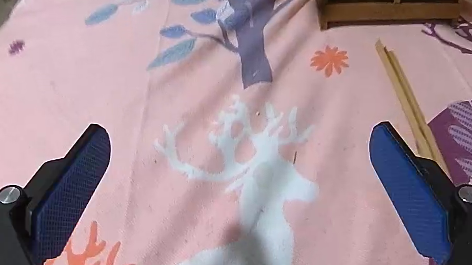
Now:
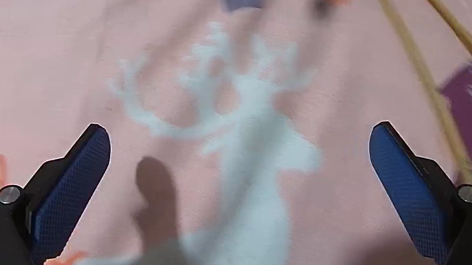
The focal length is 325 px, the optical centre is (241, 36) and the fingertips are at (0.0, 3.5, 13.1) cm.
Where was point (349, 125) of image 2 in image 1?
[340, 165]
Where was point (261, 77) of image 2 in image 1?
[271, 134]
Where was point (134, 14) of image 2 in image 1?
[172, 91]
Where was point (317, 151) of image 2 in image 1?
[314, 185]
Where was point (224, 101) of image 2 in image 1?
[243, 153]
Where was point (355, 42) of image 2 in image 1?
[346, 102]
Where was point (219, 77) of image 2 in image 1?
[239, 135]
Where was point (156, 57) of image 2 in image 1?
[190, 122]
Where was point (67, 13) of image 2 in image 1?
[117, 90]
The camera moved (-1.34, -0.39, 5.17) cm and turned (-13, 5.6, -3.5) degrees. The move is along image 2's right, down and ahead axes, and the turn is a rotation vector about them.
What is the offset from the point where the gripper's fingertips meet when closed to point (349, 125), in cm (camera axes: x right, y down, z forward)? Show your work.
In image 1: (340, 165)
Lens distortion: large, but it has little effect on this depth
Corrected for the turn = (340, 165) rotated by (13, -5.6, 3.5) degrees = (296, 88)
Shift in x = 296 - 349 = -53 px
Pixels from centre = 296 - 241 = 55 px
Depth = (focal length * move right - pixels from centre * move ahead) / shift = (325 * (-1.34) - 55 * 5.17) / (-53) = (-435.5 - 284.35) / (-53) = -719.85 / (-53) = 13.6 cm
Right of the camera ≈ 4.9 cm
Down from the camera ≈ 4.0 cm
From the fingertips = (right, down, depth) - fingertips = (4.9, 4.0, 13.6) - (0.0, 3.5, 13.1) = (4.9, 0.5, 0.5) cm
Would the fingertips close on that exact spot? maybe
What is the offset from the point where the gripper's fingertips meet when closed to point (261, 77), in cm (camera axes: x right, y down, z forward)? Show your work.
In image 1: (271, 134)
Lens distortion: small
Corrected for the turn = (271, 134) rotated by (13, -5.6, 3.5) degrees = (235, 58)
Shift in x = 235 - 261 = -26 px
Pixels from centre = 235 - 241 = -6 px
Depth = (focal length * move right - pixels from centre * move ahead) / shift = (325 * (-1.34) - (-6) * 5.17) / (-26) = (-435.5 - (-31.02)) / (-26) = -404.48 / (-26) = 15.6 cm
Right of the camera = (x - centre x) * depth / focal length = (261 - 241) * 15.6 / 325 = 1.0 cm
Down from the camera = (y - centre y) * depth / focal length = (77 - 36) * 15.6 / 325 = 2.0 cm
From the fingertips = (right, down, depth) - fingertips = (1.0, 2.0, 15.6) - (0.0, 3.5, 13.1) = (1.0, -1.5, 2.5) cm
Would the fingertips close on that exact spot? no
